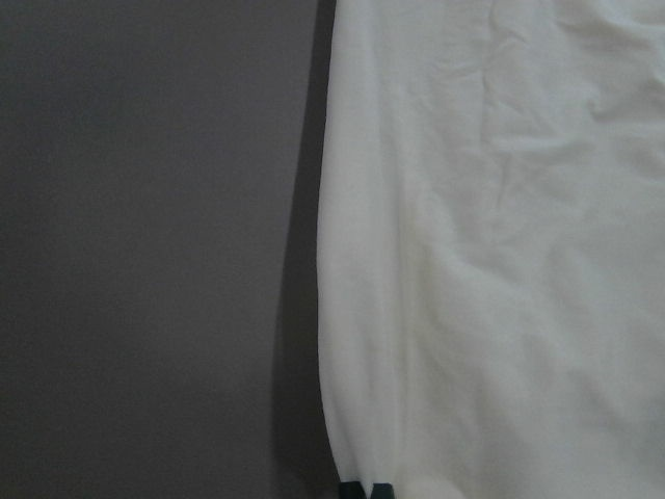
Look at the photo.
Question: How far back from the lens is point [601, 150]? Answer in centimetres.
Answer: approx. 22.0 cm

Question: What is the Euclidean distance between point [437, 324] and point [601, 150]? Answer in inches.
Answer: approx. 4.5 in

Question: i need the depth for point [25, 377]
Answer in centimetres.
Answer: approx. 16.0 cm

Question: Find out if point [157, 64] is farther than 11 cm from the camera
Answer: yes

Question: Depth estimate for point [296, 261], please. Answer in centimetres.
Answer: approx. 19.0 cm

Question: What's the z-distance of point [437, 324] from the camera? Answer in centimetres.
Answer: approx. 19.2 cm

